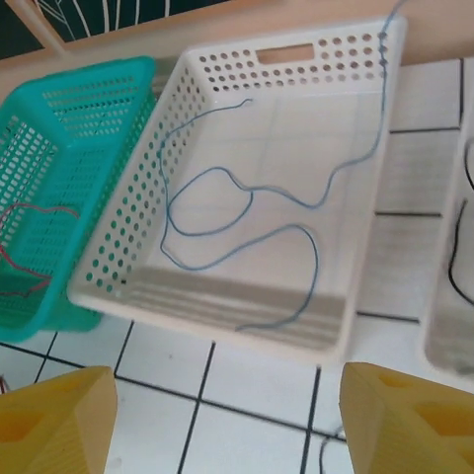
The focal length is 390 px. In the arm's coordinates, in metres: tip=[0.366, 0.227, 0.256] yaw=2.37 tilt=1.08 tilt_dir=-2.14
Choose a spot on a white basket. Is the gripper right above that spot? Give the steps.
White basket: pixel (310, 118)
Spot straight below the gripper: (352, 457)
Offset right in the image ≈ 0.022 m (measured in the arm's xy plane; from this camera angle, the point appears left of the landing spot)
Offset up in the image ≈ 0.344 m
Image right, in the arm's axes = (cos(yaw), sin(yaw)) = (cos(2.37), sin(2.37)) = (-0.717, 0.697)
Image up, in the arm's axes = (-sin(yaw), cos(yaw)) = (-0.697, -0.717)
Move = offset right × image right + offset up × image up = 0.022 × (-0.717, 0.697) + 0.344 × (-0.697, -0.717) = (-0.256, -0.231) m
Target = tip + move = (0.366, 0.227) + (-0.256, -0.231) = (0.110, -0.004) m
Length of the move = √((-0.256)² + (-0.231)²) = 0.345 m
Lined up (within 0.02 m)? 0.345 ≥ 0.02, so no
